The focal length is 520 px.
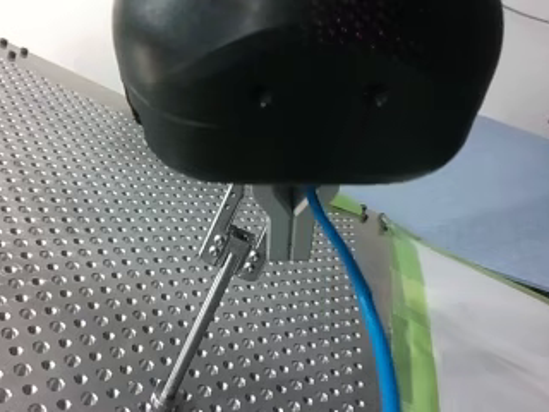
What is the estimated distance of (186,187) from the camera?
1.828 ft

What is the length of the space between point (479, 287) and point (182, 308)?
43.3 centimetres

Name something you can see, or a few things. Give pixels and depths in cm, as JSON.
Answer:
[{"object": "post", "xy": [203, 320], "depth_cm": 27.6}]

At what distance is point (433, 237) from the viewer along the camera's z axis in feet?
2.533

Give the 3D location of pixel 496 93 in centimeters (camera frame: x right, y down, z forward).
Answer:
(53.8, -27.2, 130.4)

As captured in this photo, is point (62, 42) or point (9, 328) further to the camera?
point (62, 42)

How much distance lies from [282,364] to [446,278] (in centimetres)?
34.3

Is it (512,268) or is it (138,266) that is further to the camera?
(512,268)

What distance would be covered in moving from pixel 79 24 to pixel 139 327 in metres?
0.963

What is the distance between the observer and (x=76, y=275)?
0.367 meters

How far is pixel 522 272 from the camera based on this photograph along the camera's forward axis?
2.513 feet

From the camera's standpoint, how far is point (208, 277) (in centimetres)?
43.3

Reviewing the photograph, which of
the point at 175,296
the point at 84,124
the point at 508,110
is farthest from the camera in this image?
the point at 508,110

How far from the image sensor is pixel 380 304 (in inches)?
20.34

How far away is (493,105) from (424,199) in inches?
23.82

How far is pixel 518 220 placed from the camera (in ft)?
2.835

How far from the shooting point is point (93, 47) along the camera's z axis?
1141mm

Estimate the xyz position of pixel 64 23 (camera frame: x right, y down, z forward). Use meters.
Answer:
(-0.453, -0.394, 1.123)
